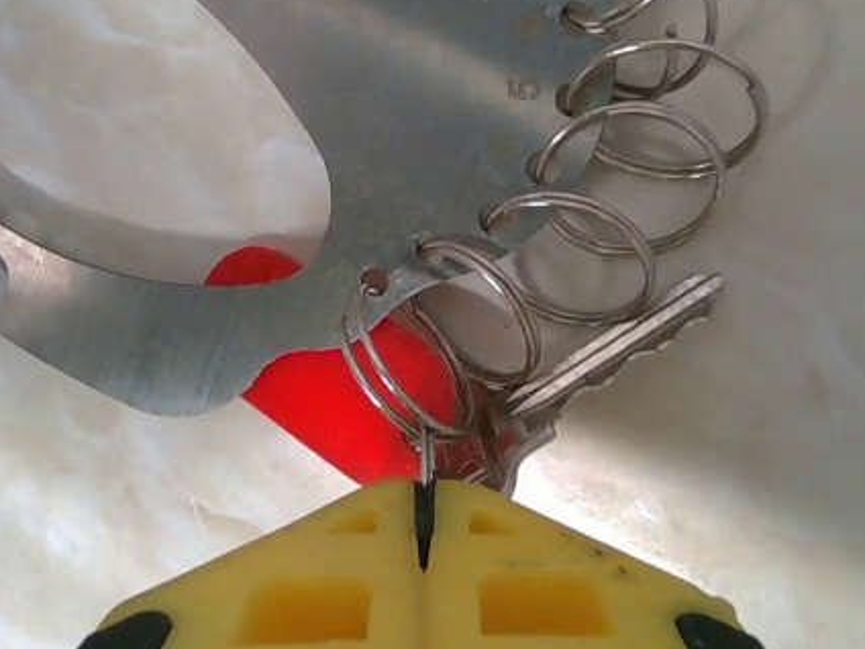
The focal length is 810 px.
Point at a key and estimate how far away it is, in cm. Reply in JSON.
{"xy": [688, 305], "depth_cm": 10.4}
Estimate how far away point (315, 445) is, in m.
0.116
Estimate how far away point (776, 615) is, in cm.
10.6
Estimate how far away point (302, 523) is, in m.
0.080
